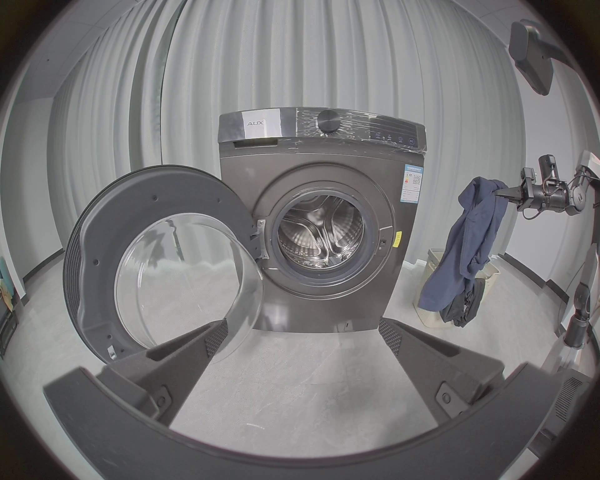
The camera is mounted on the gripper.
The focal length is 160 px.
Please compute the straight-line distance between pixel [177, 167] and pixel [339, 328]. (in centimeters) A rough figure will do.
78 centimeters.

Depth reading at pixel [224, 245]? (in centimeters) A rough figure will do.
33 centimeters.

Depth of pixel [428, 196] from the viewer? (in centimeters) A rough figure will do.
96 centimeters.

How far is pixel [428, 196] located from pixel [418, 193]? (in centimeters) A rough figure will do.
81 centimeters.

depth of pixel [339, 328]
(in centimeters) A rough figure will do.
65 centimeters.

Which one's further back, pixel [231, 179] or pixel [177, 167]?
Pixel [231, 179].

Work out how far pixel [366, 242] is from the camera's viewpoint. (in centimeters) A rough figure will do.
50 centimeters.

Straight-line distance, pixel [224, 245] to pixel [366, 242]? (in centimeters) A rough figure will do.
41 centimeters.

